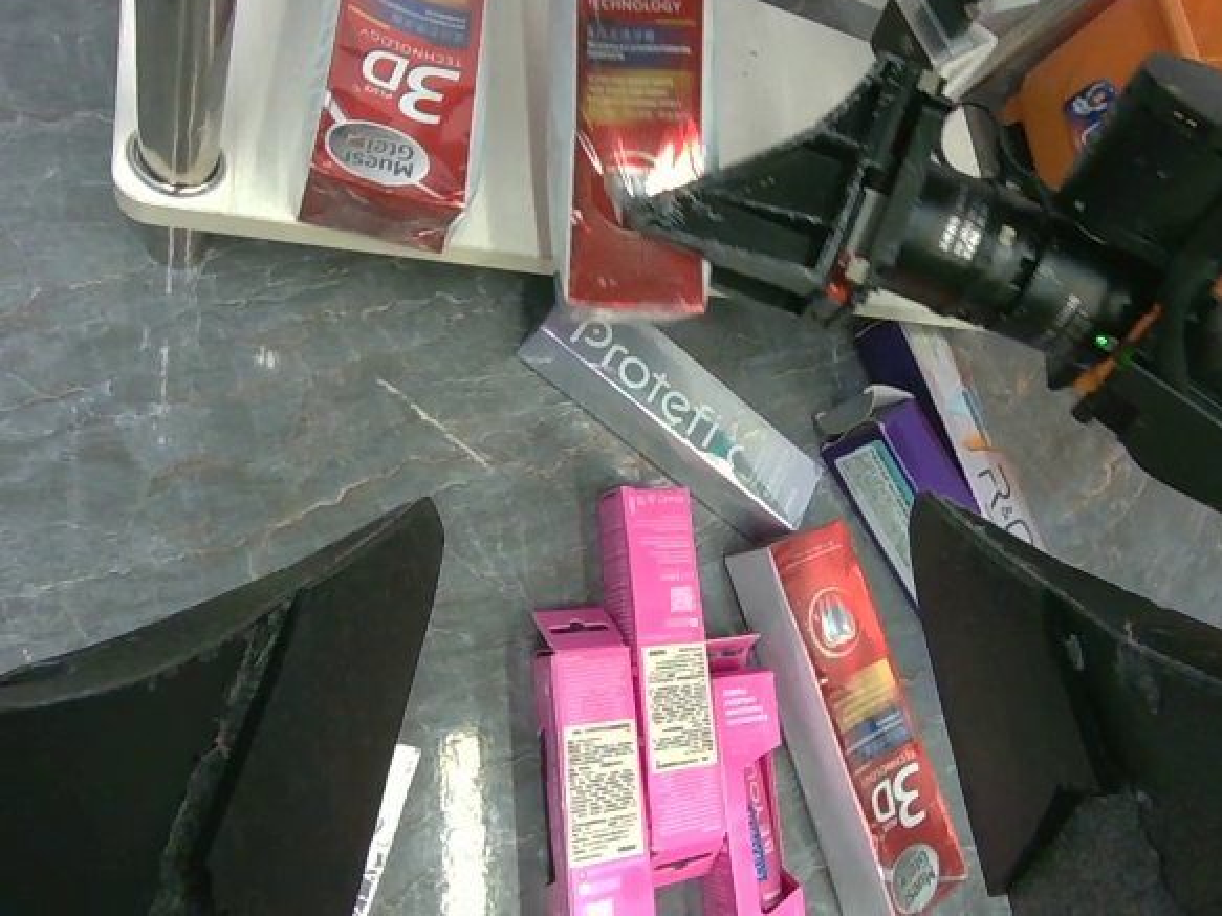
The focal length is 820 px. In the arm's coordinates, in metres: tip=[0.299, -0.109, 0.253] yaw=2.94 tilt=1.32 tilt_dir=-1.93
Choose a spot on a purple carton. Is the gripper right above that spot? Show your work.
Purple carton: pixel (887, 455)
Where the gripper would land: (379, 654)
Gap right in the image ≈ 0.259 m
Gap up in the image ≈ 0.121 m
Image right, in the arm's axes = (cos(yaw), sin(yaw)) = (cos(2.94), sin(2.94)) = (-0.980, 0.200)
Image up, in the arm's axes = (-sin(yaw), cos(yaw)) = (-0.200, -0.980)
Move = gap right × image right + gap up × image up = 0.259 × (-0.980, 0.200) + 0.121 × (-0.200, -0.980) = (-0.278, -0.067) m
New position = tip + move = (0.299, -0.109) + (-0.278, -0.067) = (0.021, -0.176) m
Length of the move = √((-0.278)² + (-0.067)²) = 0.286 m
Lined up (within 0.02 m)? 0.286 ≥ 0.02, so no
